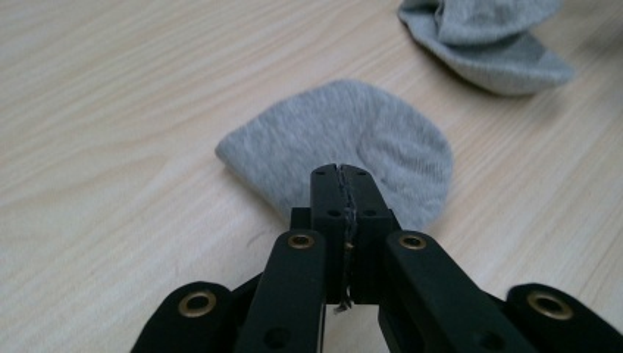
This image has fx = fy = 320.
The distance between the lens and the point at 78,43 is 187 mm.
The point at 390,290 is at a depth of 72 mm.
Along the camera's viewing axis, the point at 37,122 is 156 mm out.
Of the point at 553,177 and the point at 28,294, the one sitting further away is the point at 553,177.
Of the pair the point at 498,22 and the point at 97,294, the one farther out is the point at 498,22.
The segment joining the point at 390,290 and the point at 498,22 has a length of 177 mm.
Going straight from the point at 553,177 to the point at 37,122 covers 253 mm.
